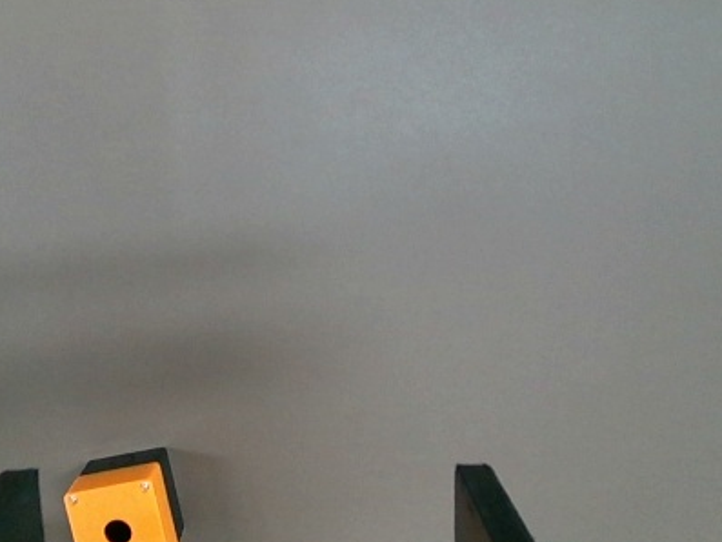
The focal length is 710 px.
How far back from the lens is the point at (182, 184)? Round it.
It's about 58 cm away.
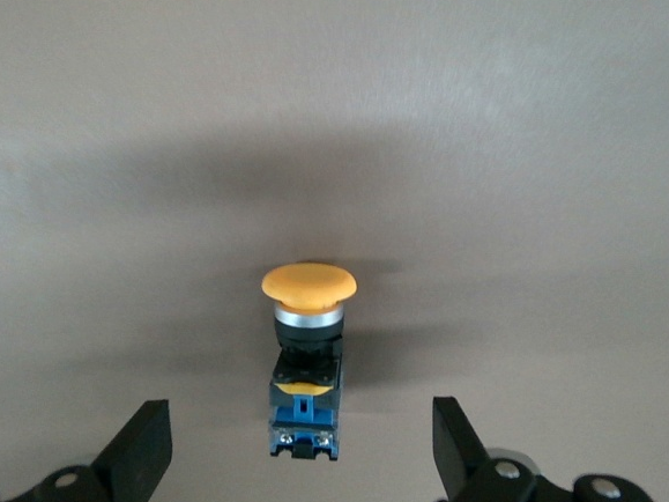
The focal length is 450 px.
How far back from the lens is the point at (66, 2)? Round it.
It's about 19 cm away.
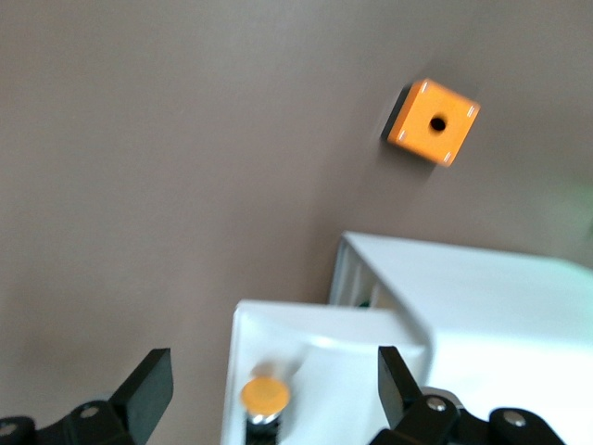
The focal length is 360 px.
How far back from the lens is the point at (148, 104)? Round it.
It's about 44 cm away.
